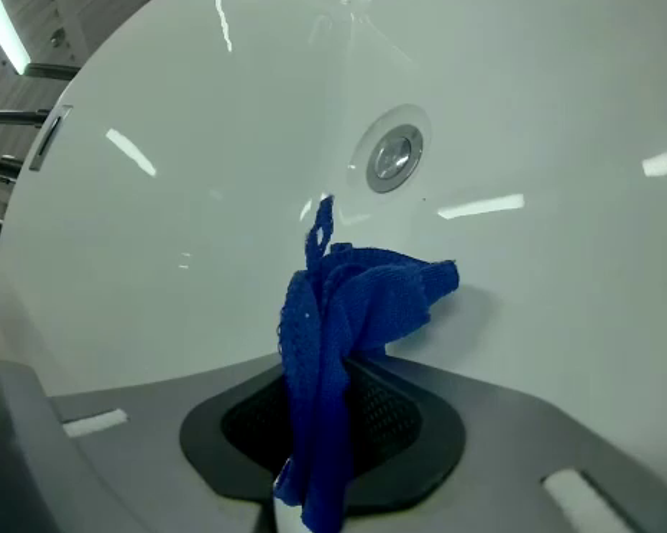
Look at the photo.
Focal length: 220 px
depth of the blue cloth at (x=357, y=300) ... 94 millimeters
depth at the surface at (x=403, y=318) ... 99 millimeters
the surface at (x=334, y=372)/the surface at (x=414, y=415) closer to camera ... the surface at (x=414, y=415)
the blue cloth at (x=357, y=300) to the surface at (x=414, y=415) dist ... 49 millimeters
the surface at (x=328, y=411) depth ... 84 millimeters
real distance the surface at (x=403, y=318) to the surface at (x=361, y=391) ... 37 millimeters
the surface at (x=328, y=411) distance from the surface at (x=306, y=357) ... 27 millimeters
the surface at (x=334, y=372) to the surface at (x=378, y=367) dist ... 18 millimeters
